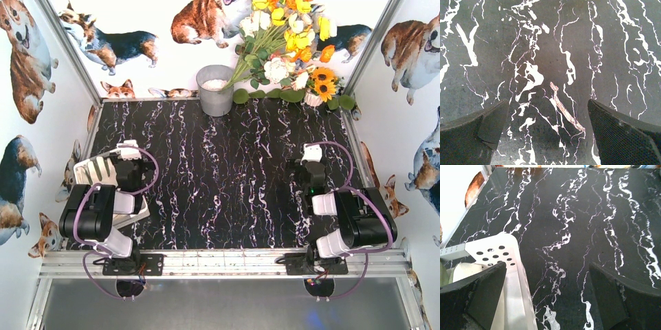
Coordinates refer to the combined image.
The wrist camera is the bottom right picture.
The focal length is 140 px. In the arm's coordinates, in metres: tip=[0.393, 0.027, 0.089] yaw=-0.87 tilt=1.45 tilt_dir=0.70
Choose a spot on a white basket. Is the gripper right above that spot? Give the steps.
White basket: pixel (498, 251)
Going straight down, the gripper lands at: (550, 288)
Gap right in the image ≈ -0.066 m
Gap up in the image ≈ 0.030 m
Image right, in the arm's axes = (cos(yaw), sin(yaw)) = (cos(-0.87), sin(-0.87)) = (0.645, -0.764)
Image up, in the arm's axes = (-sin(yaw), cos(yaw)) = (0.764, 0.645)
Move = gap right * image right + gap up * image up = -0.066 * (0.645, -0.764) + 0.030 * (0.764, 0.645) = (-0.020, 0.070) m
Goal = tip + move = (0.393, 0.027) + (-0.020, 0.070) = (0.373, 0.097) m
Distance to move = sqrt((-0.020)^2 + 0.070^2) = 0.073 m
Lined up (within 0.02 m)? 0.073 >= 0.02, so no
